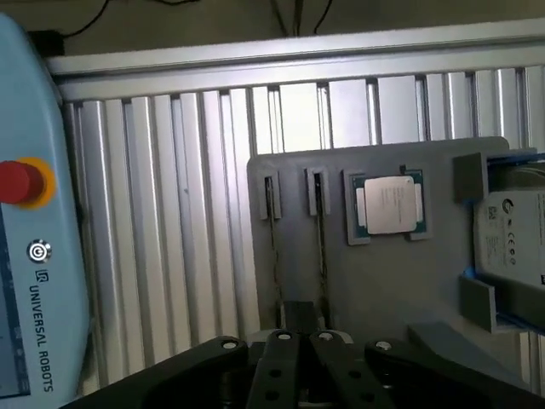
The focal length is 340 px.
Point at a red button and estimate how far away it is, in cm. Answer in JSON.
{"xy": [21, 181], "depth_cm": 22.0}
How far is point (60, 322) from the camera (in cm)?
24.4
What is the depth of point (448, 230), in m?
0.263
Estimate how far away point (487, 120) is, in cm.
27.0
